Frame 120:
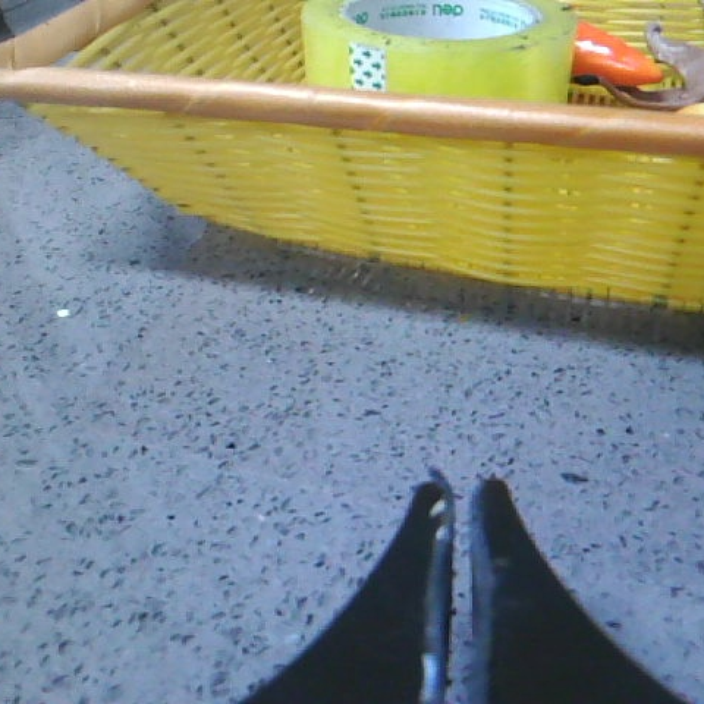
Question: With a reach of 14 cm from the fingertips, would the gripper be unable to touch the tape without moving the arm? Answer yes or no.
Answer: yes

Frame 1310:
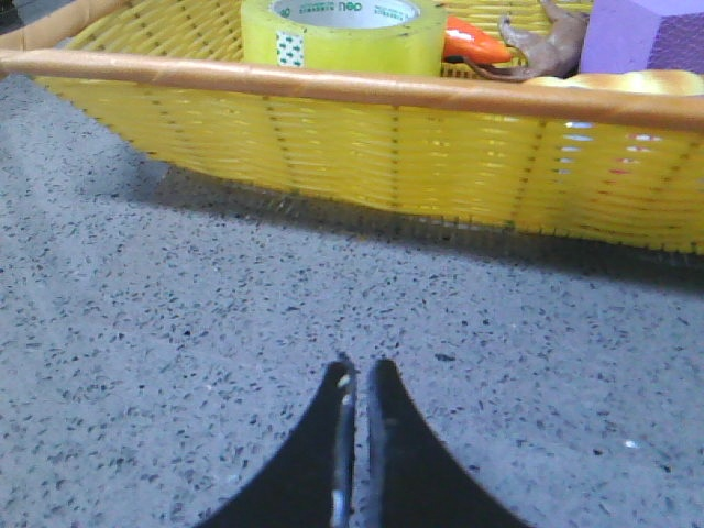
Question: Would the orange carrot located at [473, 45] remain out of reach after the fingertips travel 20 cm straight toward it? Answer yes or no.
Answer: yes

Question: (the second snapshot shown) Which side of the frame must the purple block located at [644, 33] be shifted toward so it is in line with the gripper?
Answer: left

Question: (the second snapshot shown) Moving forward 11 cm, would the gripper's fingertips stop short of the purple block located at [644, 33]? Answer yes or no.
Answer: yes

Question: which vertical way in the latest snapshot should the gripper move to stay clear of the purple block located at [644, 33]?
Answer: down

